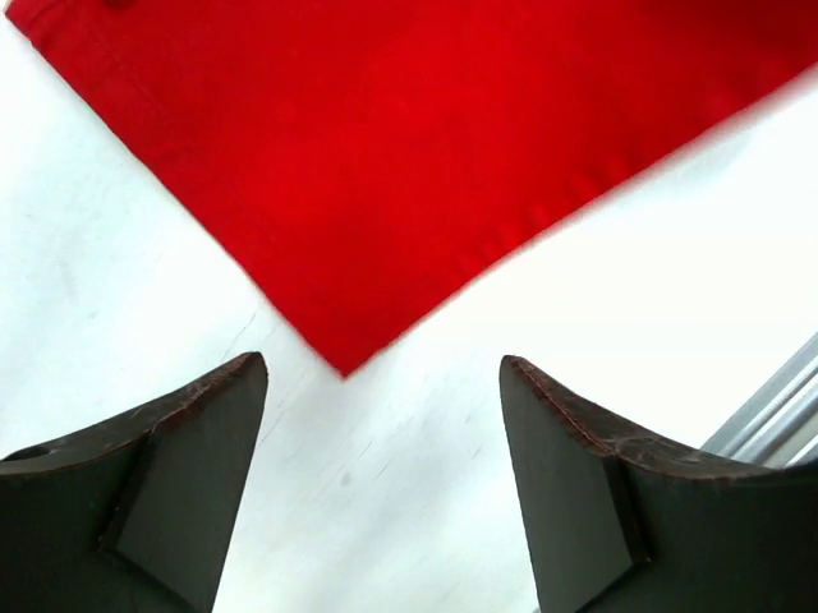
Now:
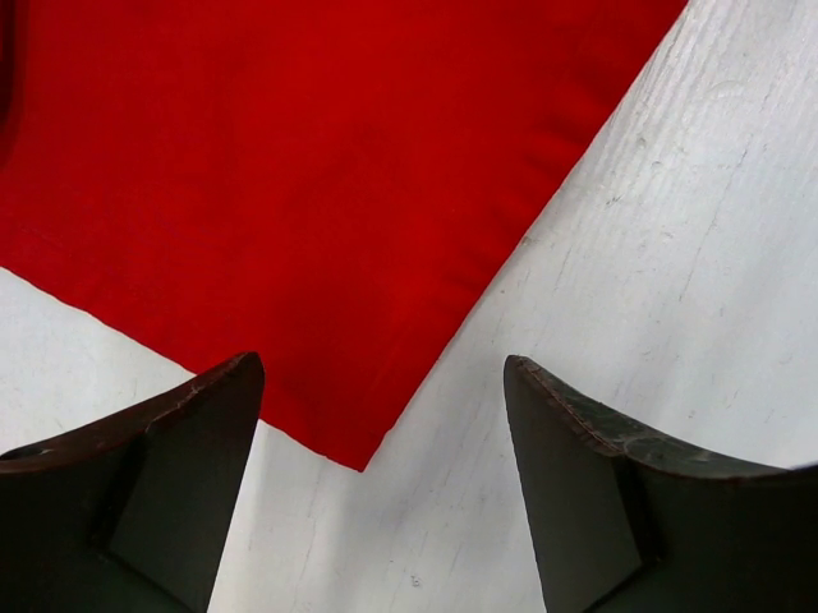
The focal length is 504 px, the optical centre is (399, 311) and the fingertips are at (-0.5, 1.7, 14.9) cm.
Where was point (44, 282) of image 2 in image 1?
[122, 129]
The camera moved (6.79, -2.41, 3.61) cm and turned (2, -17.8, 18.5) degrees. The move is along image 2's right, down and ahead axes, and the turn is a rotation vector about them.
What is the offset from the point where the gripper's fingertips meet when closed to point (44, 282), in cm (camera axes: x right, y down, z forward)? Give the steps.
In image 1: (122, 129)
Lens distortion: small
Corrected for the turn = (122, 129) rotated by (-2, 17.8, -18.5) degrees = (267, 230)
Parallax in x = 267 - 44 = 223 px
Pixels from centre = 267 - 399 = -132 px
Depth = (focal length * move right - pixels from centre * move ahead) / parallax = (504 * 6.79 - (-132) * 3.61) / 223 = (3422.16 - (-476.52)) / 223 = 3898.68 / 223 = 17.5 cm
Right of the camera ≈ -12.5 cm
Down from the camera ≈ -1.0 cm
From the fingertips = (right, down, depth) - fingertips = (-12.5, -1.0, 17.5) - (-0.5, 1.7, 14.9) = (-12.0, -2.7, 2.6) cm
Would closing now pinch that exact spot? no
